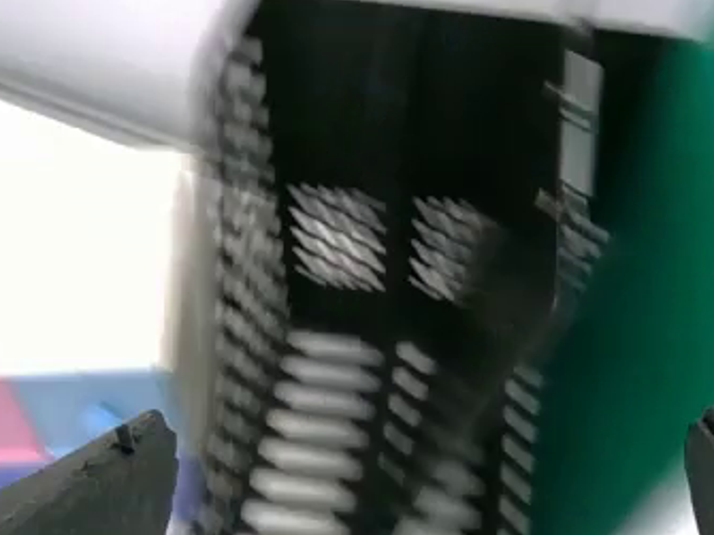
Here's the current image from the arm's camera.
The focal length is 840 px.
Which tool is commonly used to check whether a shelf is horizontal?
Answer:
A spirit level
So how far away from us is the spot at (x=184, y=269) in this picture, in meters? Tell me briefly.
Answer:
Maybe 0.459 m.
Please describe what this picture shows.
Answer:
The picture is a blurry close-up of a black object with rows of pale slots or stripes, with a green surface to its right, a bright white area to its left, and dark gripper tips at the lower edges.
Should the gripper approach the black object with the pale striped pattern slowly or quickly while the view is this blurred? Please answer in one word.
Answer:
Slowly
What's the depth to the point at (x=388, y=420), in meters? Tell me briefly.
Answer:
About 0.560 m from the camera.
